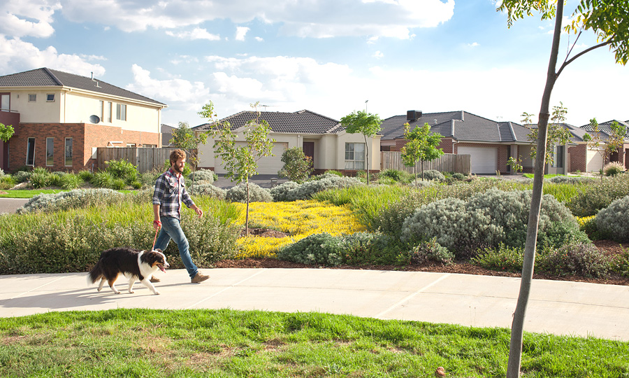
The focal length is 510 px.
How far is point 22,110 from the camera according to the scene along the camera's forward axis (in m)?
34.0

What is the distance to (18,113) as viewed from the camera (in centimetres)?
3375

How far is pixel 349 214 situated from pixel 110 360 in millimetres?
9455

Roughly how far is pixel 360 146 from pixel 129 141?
697 inches

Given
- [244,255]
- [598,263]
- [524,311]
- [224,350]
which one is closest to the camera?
[524,311]

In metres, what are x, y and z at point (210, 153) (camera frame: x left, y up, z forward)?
(7.02, 2.37, 34.25)

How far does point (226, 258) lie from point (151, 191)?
227 inches

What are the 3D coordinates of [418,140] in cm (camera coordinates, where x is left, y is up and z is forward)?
(-524, 243, 2555)

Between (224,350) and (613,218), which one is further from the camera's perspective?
(613,218)

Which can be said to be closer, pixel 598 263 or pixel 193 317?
pixel 193 317

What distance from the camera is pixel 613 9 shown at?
309 centimetres

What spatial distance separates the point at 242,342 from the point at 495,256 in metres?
4.49

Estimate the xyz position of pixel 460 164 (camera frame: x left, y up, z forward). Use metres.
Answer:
(-11.01, 1.87, 38.50)

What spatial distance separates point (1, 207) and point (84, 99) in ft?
64.7

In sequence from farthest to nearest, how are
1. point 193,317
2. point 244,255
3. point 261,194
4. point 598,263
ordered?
point 261,194, point 244,255, point 598,263, point 193,317

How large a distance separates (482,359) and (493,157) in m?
42.4

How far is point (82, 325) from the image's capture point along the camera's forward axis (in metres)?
5.08

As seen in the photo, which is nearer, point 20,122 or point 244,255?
point 244,255

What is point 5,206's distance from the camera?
17.9 m

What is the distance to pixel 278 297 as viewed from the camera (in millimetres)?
6133

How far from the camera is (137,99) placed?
3984cm

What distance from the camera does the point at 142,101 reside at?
4019 cm

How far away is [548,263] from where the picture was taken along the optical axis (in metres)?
7.16
